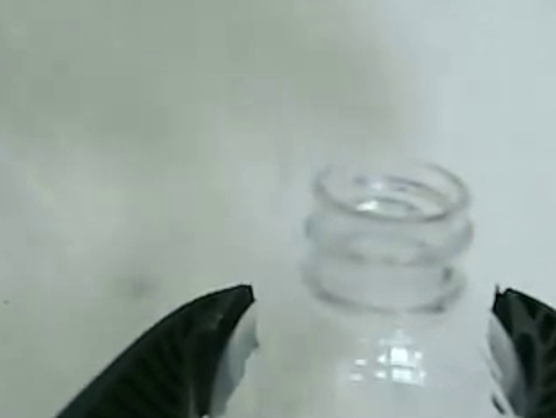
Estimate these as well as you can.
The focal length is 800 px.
1. Next, the distance between the spot at (x=87, y=68) and the spot at (x=285, y=293). Measure in cm.
5.5
2. How far from the camera would you say the spot at (x=342, y=220) is? Measure in cm.
14.9
3. Need depth of the spot at (x=87, y=68) from the camera. Measure in cm.
14.2
4. What's the camera depth reading for the spot at (x=285, y=293)? Measure in cm.
15.6
5. Let me know the depth of the spot at (x=162, y=266). Measure in cm.
15.6
